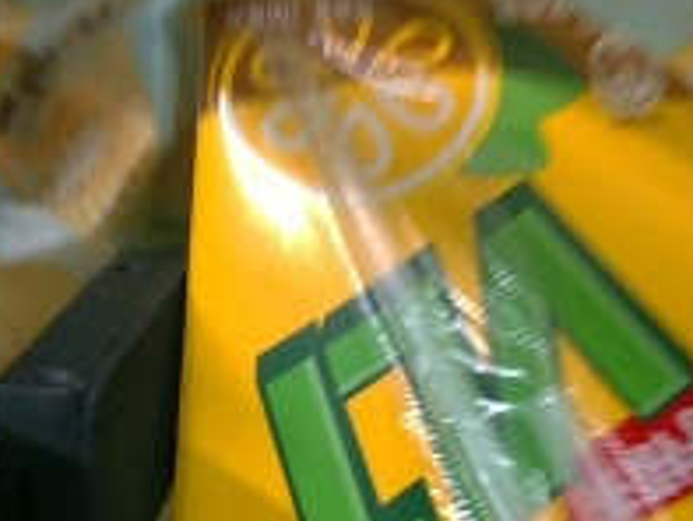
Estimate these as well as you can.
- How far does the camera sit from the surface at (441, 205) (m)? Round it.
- 0.09 meters
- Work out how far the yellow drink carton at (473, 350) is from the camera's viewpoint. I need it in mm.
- 85 millimeters
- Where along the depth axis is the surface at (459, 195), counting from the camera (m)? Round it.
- 0.09 meters
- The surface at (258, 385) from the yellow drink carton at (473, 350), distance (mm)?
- 24 millimeters
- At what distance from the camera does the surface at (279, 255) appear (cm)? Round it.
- 9 centimeters
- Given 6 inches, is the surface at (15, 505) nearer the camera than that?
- yes
